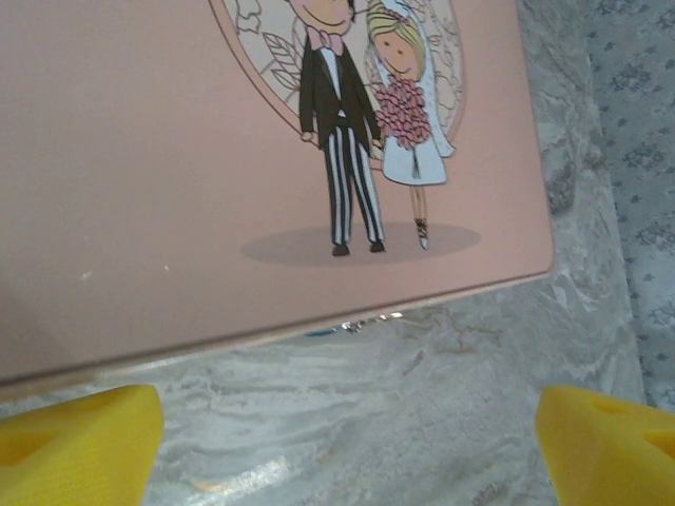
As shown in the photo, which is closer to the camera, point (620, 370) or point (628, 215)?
point (620, 370)

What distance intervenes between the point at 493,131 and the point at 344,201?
0.331 ft

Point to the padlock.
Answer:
[353,327]

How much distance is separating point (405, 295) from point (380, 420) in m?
0.131

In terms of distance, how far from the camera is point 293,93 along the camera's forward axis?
11.3 cm

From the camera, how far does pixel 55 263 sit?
0.239ft

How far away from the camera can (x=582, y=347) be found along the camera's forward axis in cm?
43.9

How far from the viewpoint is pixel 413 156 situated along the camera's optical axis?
0.145 metres

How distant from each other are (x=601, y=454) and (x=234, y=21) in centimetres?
12.2

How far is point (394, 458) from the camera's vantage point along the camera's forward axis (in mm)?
240

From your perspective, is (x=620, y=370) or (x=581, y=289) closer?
(x=581, y=289)

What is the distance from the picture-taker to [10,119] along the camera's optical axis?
0.233 feet

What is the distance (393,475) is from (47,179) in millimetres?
232

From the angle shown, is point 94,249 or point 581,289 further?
point 581,289

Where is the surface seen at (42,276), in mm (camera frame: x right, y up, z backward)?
(-52, -4, -71)

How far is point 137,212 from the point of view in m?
0.083

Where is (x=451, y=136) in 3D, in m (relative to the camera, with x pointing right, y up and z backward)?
(0.043, 0.046, -0.162)

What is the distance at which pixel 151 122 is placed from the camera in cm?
8.7
